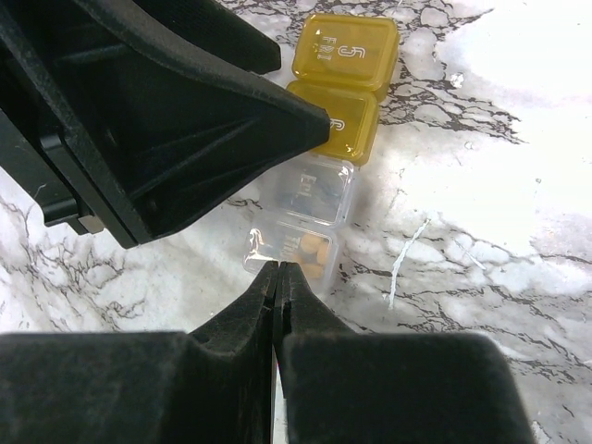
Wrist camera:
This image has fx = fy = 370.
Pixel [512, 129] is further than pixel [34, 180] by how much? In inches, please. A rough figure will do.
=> 2
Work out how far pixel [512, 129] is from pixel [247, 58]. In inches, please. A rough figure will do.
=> 5
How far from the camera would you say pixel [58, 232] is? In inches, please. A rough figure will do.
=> 9
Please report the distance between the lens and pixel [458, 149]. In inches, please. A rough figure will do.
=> 6
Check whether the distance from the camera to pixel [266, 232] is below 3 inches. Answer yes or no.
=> no
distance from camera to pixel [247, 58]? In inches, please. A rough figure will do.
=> 6
